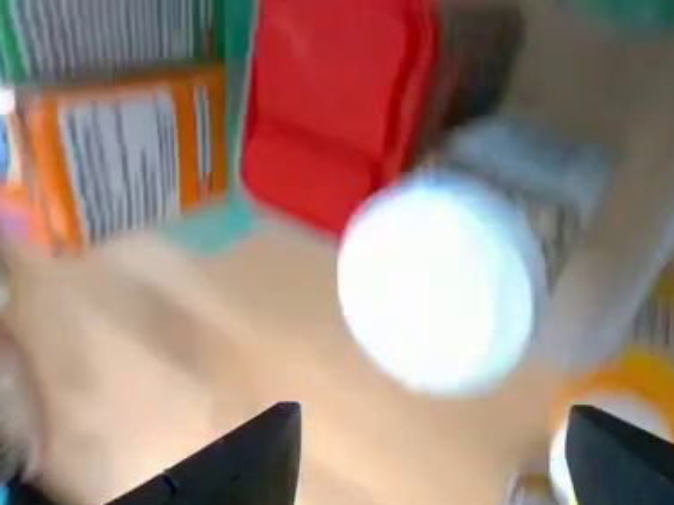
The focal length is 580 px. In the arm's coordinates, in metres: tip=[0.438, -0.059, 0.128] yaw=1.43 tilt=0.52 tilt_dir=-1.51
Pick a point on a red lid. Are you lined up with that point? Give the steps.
Red lid: at (343, 52)
Going straight down, the gripper lands at: (475, 376)
Error right in the image ≈ -0.045 m
Error up in the image ≈ 0.064 m
Image right, in the arm's axes = (cos(yaw), sin(yaw)) = (cos(1.43), sin(1.43)) = (0.140, 0.990)
Image up, in the arm's axes = (-sin(yaw), cos(yaw)) = (-0.990, 0.140)
Move = error right × image right + error up × image up = -0.045 × (0.140, 0.990) + 0.064 × (-0.990, 0.140) = (-0.070, -0.036) m
Goal = tip + move = (0.438, -0.059) + (-0.070, -0.036) = (0.368, -0.095) m
Distance to move = √((-0.070)² + (-0.036)²) = 0.079 m
Lined up (within 0.02 m)? 0.079 ≥ 0.02, so no
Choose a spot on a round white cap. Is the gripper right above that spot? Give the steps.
Round white cap: at (438, 262)
Going straight down, the gripper lands at: (475, 376)
Error right in the image ≈ -0.010 m
Error up in the image ≈ 0.026 m
Image right, in the arm's axes = (cos(yaw), sin(yaw)) = (cos(1.43), sin(1.43)) = (0.140, 0.990)
Image up, in the arm's axes = (-sin(yaw), cos(yaw)) = (-0.990, 0.140)
Move = error right × image right + error up × image up = -0.010 × (0.140, 0.990) + 0.026 × (-0.990, 0.140) = (-0.027, -0.006) m
Goal = tip + move = (0.438, -0.059) + (-0.027, -0.006) = (0.411, -0.065) m
Distance to move = √((-0.027)² + (-0.006)²) = 0.028 m
Lined up (within 0.02 m)? 0.028 ≥ 0.02, so no
